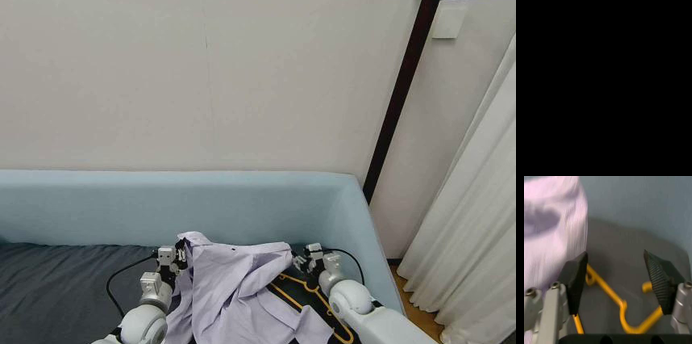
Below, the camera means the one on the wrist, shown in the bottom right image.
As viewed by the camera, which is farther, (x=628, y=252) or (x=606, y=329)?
(x=628, y=252)

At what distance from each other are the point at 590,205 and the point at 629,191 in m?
0.156

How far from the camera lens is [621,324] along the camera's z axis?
0.253 meters

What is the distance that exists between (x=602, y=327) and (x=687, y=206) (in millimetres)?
351

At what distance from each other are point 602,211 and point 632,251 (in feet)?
0.564

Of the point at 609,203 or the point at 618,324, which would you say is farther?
the point at 609,203

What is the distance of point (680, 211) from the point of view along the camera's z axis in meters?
0.353

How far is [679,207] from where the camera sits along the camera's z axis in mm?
346

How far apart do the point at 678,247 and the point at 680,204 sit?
11.1cm

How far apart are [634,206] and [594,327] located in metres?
0.310

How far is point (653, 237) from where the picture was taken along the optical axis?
41.6 centimetres

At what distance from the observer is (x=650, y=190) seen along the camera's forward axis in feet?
1.137

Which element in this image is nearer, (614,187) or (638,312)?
(638,312)

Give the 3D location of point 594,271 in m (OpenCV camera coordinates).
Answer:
(-0.037, 0.023, 0.316)

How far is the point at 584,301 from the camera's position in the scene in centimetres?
27.5

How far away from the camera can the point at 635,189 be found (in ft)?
1.170

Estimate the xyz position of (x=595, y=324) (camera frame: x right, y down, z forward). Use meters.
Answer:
(-0.029, 0.108, 0.252)

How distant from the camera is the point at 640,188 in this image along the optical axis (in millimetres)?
350

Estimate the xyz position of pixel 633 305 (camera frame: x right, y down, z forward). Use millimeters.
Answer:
(60, 82, 273)

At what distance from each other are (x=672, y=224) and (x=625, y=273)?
216mm

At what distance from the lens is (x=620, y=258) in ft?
1.133
